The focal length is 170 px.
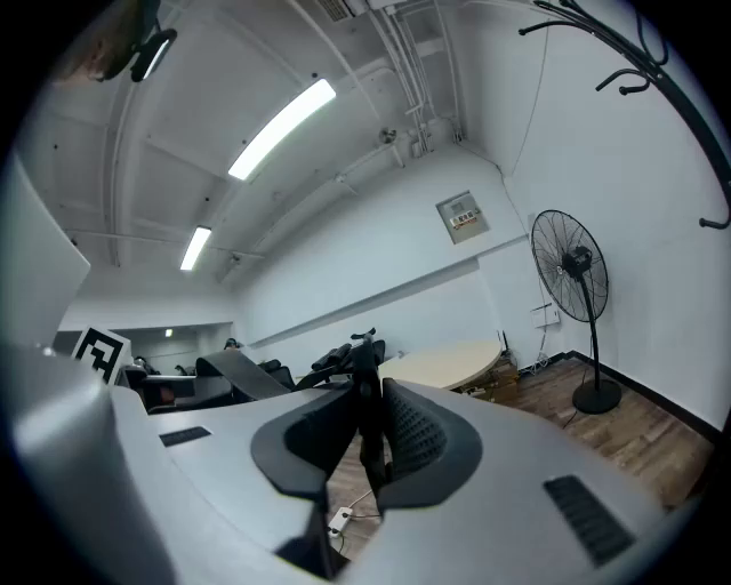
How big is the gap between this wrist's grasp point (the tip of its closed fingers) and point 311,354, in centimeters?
323.2

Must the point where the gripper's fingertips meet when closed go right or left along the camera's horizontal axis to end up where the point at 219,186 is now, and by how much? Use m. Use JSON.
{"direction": "left", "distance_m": 2.065}

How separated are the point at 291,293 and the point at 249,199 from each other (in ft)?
5.907

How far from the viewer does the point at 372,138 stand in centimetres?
189.7

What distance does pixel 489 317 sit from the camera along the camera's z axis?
1.840 metres

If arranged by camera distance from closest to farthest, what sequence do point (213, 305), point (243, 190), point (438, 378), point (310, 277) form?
1. point (438, 378)
2. point (243, 190)
3. point (310, 277)
4. point (213, 305)

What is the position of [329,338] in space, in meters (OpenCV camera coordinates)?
(-0.624, 0.722, 2.831)

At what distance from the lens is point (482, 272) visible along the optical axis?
186.8 centimetres

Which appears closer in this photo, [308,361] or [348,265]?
[348,265]

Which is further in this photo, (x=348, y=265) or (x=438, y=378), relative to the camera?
(x=348, y=265)

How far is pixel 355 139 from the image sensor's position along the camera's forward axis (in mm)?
1877

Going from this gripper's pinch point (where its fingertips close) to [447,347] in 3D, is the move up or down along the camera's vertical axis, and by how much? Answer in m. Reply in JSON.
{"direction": "down", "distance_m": 0.402}

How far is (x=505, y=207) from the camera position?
1652 mm

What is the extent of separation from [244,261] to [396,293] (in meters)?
3.430

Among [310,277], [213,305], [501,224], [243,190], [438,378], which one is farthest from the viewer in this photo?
[213,305]

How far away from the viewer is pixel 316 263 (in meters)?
2.904

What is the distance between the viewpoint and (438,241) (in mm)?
2074

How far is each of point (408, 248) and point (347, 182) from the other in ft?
4.790

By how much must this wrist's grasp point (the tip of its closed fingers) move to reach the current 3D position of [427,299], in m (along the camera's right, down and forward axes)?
(0.808, -0.001, 2.083)

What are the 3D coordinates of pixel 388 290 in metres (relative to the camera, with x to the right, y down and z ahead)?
(0.310, -0.072, 2.378)

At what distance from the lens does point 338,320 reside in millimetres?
2761

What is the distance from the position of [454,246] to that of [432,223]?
0.421 meters

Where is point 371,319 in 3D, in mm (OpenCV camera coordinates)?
(76, 343, 2512)

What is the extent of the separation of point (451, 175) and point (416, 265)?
1.387 metres

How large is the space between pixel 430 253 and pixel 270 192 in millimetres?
2561

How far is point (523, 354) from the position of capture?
1.595 meters
